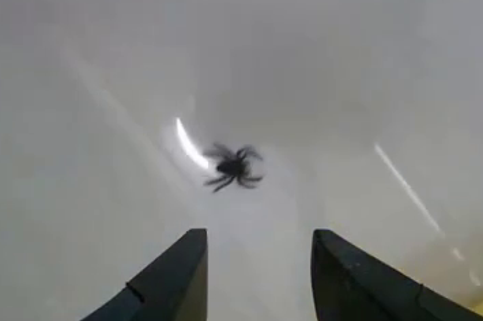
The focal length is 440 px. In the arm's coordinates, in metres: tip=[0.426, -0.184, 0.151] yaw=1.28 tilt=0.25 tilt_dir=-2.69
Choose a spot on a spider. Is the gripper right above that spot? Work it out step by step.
Spider: at (233, 167)
Spot straight below the gripper: (290, 172)
Offset right in the image ≈ -0.032 m
Offset up in the image ≈ 0.002 m
Image right, in the arm's axes = (cos(yaw), sin(yaw)) = (cos(1.28), sin(1.28)) = (0.287, 0.958)
Image up, in the arm's axes = (-sin(yaw), cos(yaw)) = (-0.958, 0.287)
Move = offset right × image right + offset up × image up = -0.032 × (0.287, 0.958) + 0.002 × (-0.958, 0.287) = (-0.011, -0.030) m
New position = tip + move = (0.426, -0.184) + (-0.011, -0.030) = (0.415, -0.214) m
Distance to move = √((-0.011)² + (-0.030)²) = 0.032 m
Lined up (within 0.02 m)? 0.032 ≥ 0.02, so no
